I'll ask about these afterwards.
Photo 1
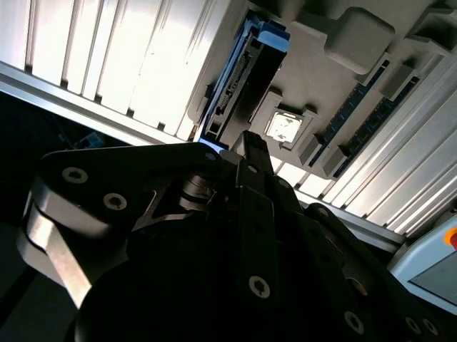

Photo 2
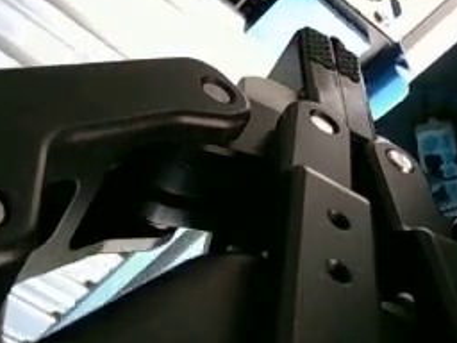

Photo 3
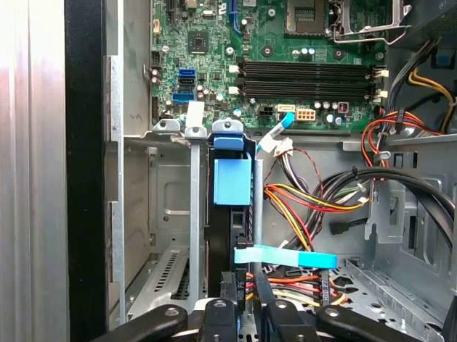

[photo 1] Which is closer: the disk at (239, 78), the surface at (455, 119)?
Looking at the disk at (239, 78) and the surface at (455, 119), the camera sits closer to the disk at (239, 78).
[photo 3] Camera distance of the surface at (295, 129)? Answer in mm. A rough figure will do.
The range from the camera to the surface at (295, 129) is 307 mm.
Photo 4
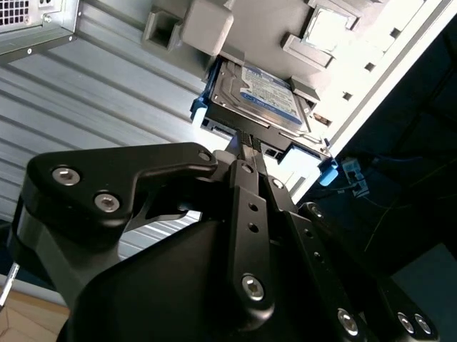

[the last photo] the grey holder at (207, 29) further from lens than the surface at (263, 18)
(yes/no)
No.
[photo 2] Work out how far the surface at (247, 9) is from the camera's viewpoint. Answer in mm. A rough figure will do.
The surface at (247, 9) lies at roughly 178 mm from the camera.
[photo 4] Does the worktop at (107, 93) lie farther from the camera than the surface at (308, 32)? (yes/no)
Yes.
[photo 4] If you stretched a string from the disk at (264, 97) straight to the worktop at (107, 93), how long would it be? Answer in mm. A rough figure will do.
The 3D distance between the disk at (264, 97) and the worktop at (107, 93) comes to 220 mm.
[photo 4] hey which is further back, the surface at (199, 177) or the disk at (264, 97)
Comparing the surface at (199, 177) with the disk at (264, 97), the object at greater depth is the disk at (264, 97).
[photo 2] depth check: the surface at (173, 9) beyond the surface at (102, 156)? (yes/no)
Yes.
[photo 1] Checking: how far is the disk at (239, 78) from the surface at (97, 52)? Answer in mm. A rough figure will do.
distance from the disk at (239, 78) to the surface at (97, 52) is roughly 217 mm
